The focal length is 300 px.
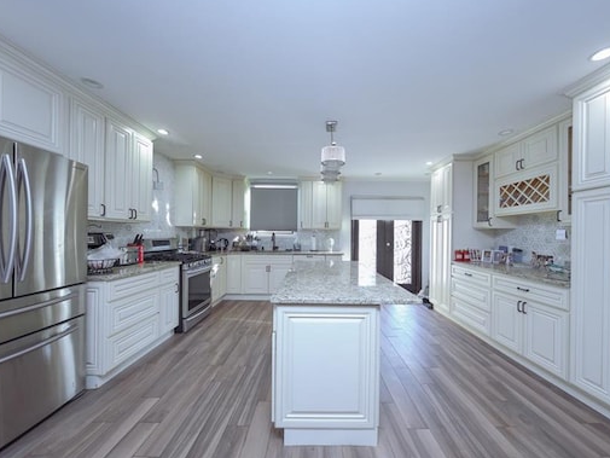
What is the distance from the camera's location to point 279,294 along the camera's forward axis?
5.63 ft

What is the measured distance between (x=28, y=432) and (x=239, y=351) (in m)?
1.62

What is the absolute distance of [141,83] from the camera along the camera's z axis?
2336 millimetres

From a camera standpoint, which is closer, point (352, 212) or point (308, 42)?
point (308, 42)

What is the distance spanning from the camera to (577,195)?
218 centimetres

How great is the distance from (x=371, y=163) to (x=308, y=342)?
351 centimetres

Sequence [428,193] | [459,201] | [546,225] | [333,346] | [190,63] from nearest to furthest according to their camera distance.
[333,346], [190,63], [546,225], [459,201], [428,193]

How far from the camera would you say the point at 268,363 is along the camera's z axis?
2.81 meters

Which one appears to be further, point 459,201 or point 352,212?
point 352,212

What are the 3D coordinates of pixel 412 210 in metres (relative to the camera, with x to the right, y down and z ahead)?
(2.14, -0.35, 5.88)

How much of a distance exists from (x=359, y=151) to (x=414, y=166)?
1.30 m

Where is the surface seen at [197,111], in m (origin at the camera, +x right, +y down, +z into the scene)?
(-0.98, -1.07, 2.82)

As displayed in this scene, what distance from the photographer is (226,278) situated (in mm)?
5427

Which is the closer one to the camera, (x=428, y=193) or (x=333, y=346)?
(x=333, y=346)

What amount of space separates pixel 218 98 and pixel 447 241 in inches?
139

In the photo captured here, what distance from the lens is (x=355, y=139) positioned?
3.49 meters

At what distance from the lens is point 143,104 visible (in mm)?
2713

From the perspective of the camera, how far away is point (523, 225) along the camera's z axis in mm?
3626

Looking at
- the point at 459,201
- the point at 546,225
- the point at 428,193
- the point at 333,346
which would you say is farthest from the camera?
the point at 428,193

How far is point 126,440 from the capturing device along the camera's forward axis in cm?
177

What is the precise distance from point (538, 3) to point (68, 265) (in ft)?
10.1

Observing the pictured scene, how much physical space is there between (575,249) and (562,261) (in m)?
1.10

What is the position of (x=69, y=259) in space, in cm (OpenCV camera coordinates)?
(-159, 21, 208)
